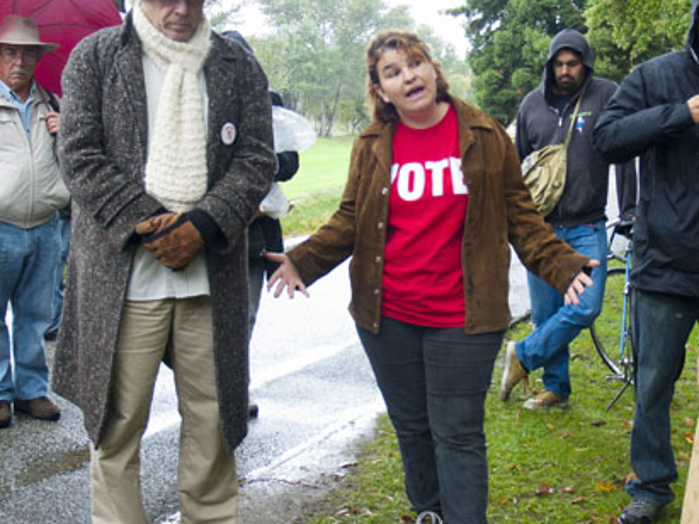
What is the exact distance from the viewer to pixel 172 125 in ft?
12.4

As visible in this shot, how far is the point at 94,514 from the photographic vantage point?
394cm

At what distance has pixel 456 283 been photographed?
3.78 meters

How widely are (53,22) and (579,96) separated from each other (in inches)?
129

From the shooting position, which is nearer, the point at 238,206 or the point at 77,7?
the point at 238,206

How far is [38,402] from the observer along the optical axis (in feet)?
20.5

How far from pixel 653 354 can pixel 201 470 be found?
1.99m

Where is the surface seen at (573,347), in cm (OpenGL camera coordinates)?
(189, -72, -818)

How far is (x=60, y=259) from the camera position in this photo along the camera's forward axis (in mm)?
6574

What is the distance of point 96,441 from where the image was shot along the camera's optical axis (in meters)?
3.86

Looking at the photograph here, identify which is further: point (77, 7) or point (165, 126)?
point (77, 7)

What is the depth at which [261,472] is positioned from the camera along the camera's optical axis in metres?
5.26

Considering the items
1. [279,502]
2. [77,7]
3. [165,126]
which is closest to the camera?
[165,126]

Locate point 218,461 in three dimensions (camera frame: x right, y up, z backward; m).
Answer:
(-0.52, -0.80, -4.03)

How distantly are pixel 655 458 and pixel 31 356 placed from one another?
3854 mm

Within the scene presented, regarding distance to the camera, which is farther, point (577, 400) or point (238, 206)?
point (577, 400)

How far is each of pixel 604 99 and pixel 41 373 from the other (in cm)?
395

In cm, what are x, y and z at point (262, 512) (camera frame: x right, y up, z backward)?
(-40, -117, -469)

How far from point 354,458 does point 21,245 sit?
2.46 m

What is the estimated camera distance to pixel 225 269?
3.93 m

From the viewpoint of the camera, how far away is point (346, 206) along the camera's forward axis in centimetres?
408

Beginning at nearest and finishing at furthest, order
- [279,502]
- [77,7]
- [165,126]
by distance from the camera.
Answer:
[165,126] < [279,502] < [77,7]

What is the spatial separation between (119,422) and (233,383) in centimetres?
46
